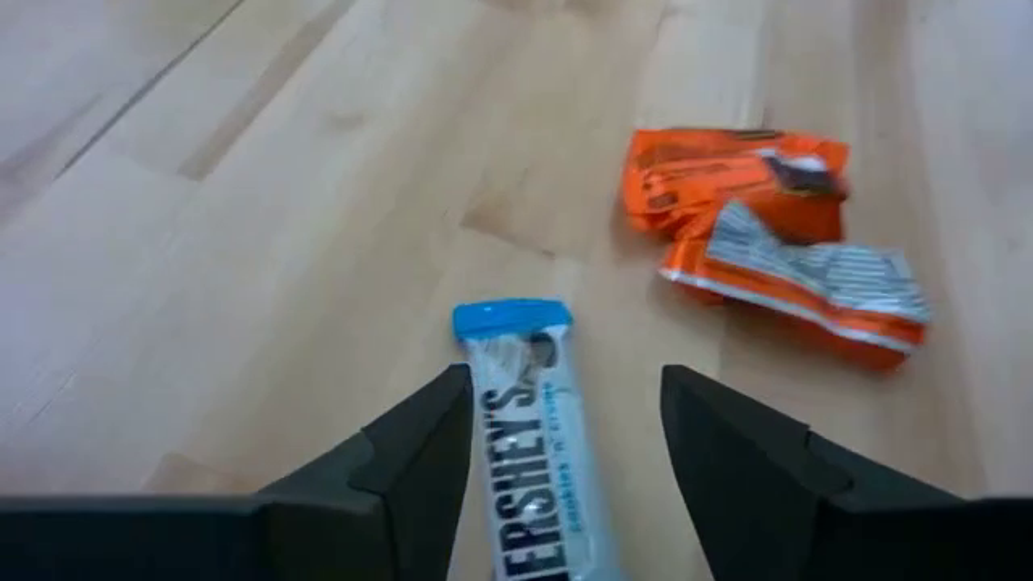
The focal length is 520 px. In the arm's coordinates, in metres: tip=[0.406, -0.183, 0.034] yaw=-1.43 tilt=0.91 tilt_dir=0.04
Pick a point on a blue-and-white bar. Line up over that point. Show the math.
Blue-and-white bar: at (533, 436)
Where the gripper would land: (548, 425)
Error right in the image ≈ -0.004 m
Error up in the image ≈ -0.004 m
Image right, in the arm's axes = (cos(yaw), sin(yaw)) = (cos(-1.43), sin(-1.43)) = (0.140, -0.990)
Image up, in the arm's axes = (-sin(yaw), cos(yaw)) = (0.990, 0.140)
Move = error right · image right + error up · image up = -0.004 · (0.140, -0.990) + (-0.004) · (0.990, 0.140) = (-0.005, 0.003) m
Goal = tip + move = (0.406, -0.183) + (-0.005, 0.003) = (0.401, -0.180) m
Length of the move = √((-0.005)² + 0.003²) = 0.006 m
Lined up before moving (within 0.02 m)? 0.006 < 0.02, so yes
